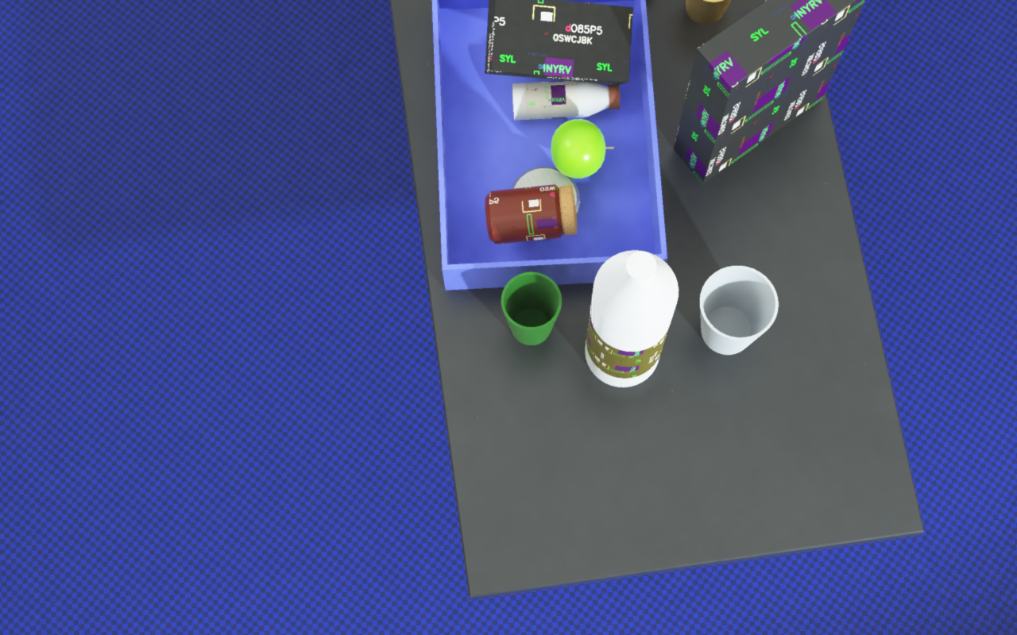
[request] need distance the bottle seen at (x=629, y=317) to the box seen at (x=559, y=40)
Spell it out.
[reply] Forty-two centimetres
[request] I'd like the distance from the camera to pixel (x=499, y=96). Spell it out.
[reply] One hundred eighty-eight centimetres
[request] From the cup seen at (x=736, y=309), how far is pixel (x=790, y=107)? Spell it out.
[reply] Twenty-five centimetres
[request] Need to know if the cup seen at (x=736, y=309) is further from the camera than pixel (x=299, y=229). Reply YES or NO.
[reply] NO
[request] Tell me how far it is between pixel (x=665, y=382) and pixel (x=40, y=329). Spell it out.
[reply] One hundred fifteen centimetres
[request] In the actual world, pixel (x=949, y=139) is how far from pixel (x=299, y=229)? Spell it out.
[reply] One hundred nine centimetres
